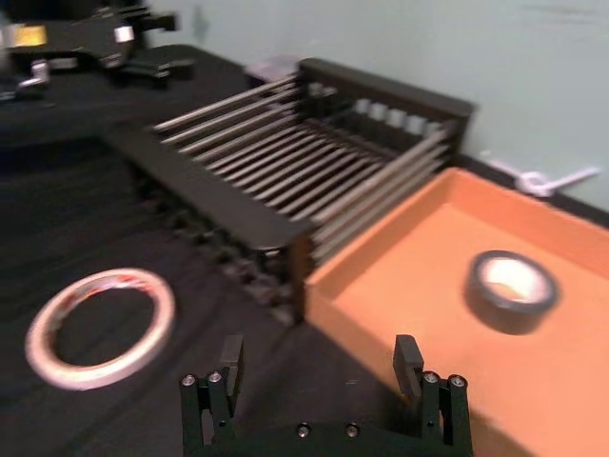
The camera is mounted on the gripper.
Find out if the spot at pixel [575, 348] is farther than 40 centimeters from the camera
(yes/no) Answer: No
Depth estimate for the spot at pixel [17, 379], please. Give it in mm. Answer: Roughly 237 millimeters from the viewpoint.
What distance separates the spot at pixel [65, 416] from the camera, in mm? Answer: Around 220 millimeters.
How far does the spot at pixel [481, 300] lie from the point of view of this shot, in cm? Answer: Roughly 26.1 centimeters from the viewpoint.
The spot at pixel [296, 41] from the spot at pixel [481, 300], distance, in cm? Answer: The distance is about 48.8 centimeters.
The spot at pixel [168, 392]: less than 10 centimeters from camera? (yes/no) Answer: No
